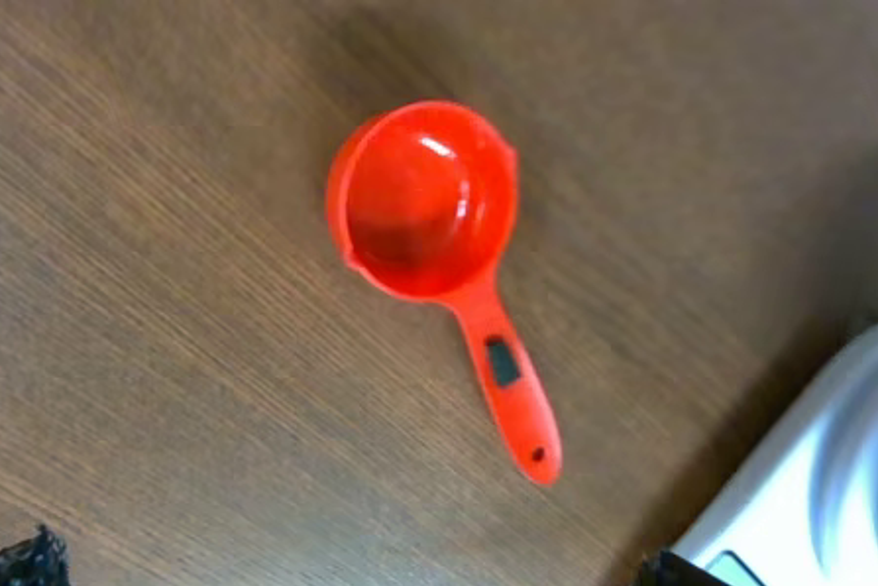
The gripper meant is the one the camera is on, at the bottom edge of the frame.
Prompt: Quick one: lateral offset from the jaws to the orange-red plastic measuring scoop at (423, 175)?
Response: From here, 2.1 centimeters right.

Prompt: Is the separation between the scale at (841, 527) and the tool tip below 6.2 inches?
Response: no

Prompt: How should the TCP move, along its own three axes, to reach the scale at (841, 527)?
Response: Go 19.1 centimeters right, 9.9 centimeters down and 12.5 centimeters forward.

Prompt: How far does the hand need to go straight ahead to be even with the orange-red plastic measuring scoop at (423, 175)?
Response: Roughly 14.3 centimeters.

